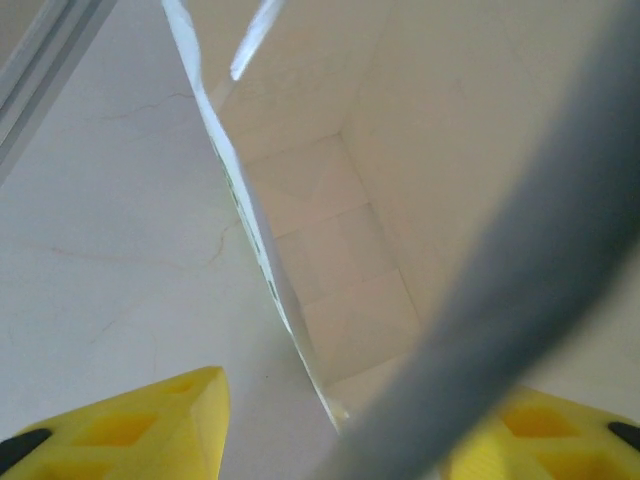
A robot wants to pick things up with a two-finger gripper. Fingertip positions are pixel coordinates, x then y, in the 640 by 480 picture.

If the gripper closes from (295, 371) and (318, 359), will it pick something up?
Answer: Yes

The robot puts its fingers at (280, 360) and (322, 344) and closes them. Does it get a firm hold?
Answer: Yes

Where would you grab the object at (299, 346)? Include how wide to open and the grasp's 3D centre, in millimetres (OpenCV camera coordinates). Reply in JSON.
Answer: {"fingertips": [[287, 359], [317, 344]], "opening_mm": 28, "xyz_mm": [-15, 94, 330]}

